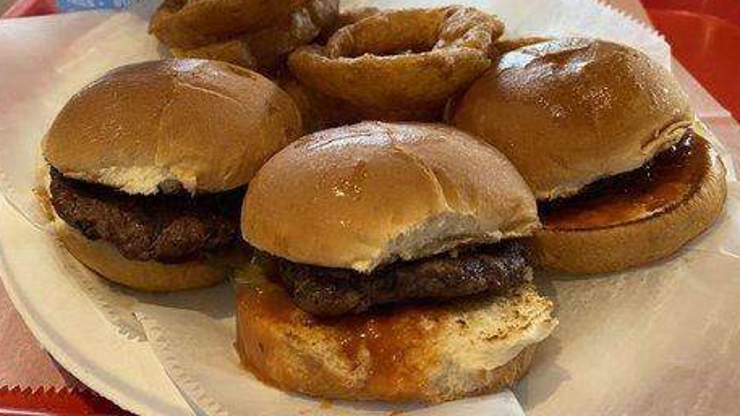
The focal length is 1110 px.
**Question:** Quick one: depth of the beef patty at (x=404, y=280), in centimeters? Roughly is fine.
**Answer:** Around 28 cm

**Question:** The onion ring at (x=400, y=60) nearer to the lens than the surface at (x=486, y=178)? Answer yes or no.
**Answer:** No

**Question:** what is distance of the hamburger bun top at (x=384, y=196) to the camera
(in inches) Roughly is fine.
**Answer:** Around 11 in

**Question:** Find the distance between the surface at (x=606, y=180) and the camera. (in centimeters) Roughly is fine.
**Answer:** Around 33 cm

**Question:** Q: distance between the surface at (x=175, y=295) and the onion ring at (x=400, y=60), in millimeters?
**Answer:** Around 100 mm

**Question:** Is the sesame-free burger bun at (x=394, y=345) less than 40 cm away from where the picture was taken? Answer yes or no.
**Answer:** Yes

